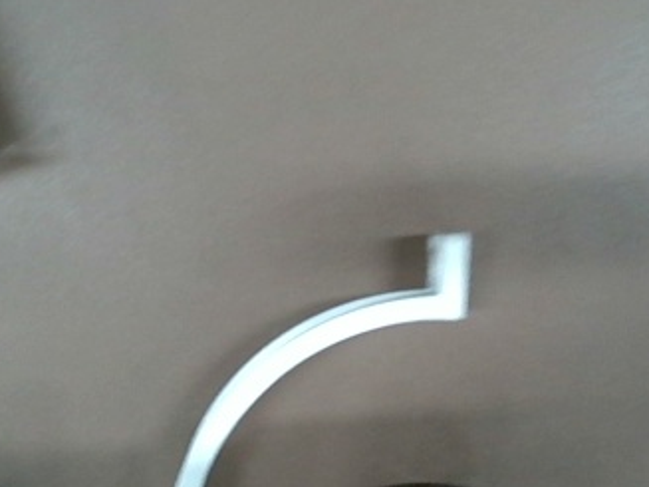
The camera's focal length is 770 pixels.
In camera coordinates, point [604, 54] has a depth of 25cm.
From point [102, 289] to point [231, 201] it is 5cm.
The z-distance from the camera to point [457, 205] is 25cm.
From the viewpoint of this photo, point [483, 175] is 25cm away.
Point [205, 199] and point [457, 205] sit about 8cm from each other.
In this image, the depth of point [231, 201] is roughly 25cm.
From where the picture was taken, point [205, 199] is about 25cm away.
